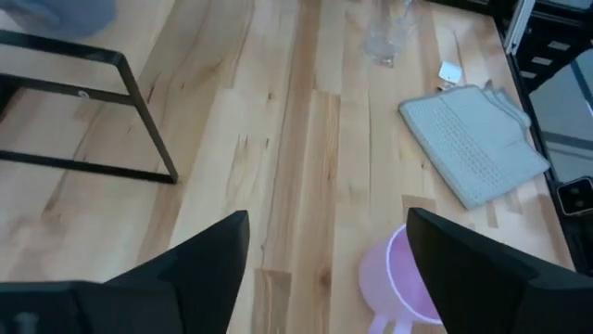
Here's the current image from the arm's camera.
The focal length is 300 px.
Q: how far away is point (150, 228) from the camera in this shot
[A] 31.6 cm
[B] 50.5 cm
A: A
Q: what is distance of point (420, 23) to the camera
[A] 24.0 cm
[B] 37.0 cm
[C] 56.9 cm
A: C
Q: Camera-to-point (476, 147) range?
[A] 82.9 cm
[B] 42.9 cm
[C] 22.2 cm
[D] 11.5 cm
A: B
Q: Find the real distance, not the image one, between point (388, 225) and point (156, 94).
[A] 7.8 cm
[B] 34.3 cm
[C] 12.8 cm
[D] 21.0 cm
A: B
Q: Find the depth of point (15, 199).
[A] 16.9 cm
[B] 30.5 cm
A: B
